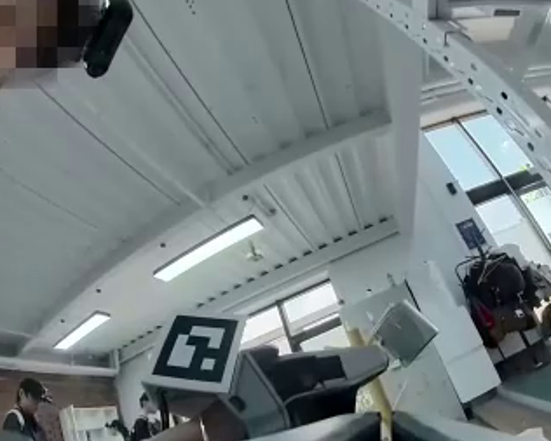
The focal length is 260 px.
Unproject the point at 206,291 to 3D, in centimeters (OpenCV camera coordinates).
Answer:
(-104.7, 100.6, 400.6)

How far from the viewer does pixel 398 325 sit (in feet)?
0.714

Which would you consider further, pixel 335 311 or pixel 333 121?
pixel 335 311

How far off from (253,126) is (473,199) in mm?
3499

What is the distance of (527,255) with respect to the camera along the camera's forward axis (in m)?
2.655

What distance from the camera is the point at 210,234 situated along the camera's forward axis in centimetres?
303.4

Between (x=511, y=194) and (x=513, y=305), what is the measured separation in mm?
2440

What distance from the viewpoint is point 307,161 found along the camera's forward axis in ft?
7.356

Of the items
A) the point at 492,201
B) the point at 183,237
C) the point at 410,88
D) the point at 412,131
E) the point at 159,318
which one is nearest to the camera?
the point at 410,88

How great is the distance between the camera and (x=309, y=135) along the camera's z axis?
227.2cm

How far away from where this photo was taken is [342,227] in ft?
11.592

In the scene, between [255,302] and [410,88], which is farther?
[255,302]

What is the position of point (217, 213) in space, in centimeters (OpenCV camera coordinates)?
(-57.5, -7.4, 280.2)

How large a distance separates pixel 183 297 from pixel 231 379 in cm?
413.6

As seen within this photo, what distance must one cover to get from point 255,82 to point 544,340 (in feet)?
12.927

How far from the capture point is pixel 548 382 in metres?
1.018

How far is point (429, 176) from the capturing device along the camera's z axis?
3.730m

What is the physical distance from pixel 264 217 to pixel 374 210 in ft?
4.639

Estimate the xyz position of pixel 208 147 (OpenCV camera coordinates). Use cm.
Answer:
(-52.3, -55.9, 218.3)

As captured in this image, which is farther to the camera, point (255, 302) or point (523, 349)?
point (255, 302)

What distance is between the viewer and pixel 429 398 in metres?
1.978

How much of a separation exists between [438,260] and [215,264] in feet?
9.614

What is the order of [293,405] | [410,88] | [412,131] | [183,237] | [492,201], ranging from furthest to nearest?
1. [492,201]
2. [183,237]
3. [412,131]
4. [410,88]
5. [293,405]
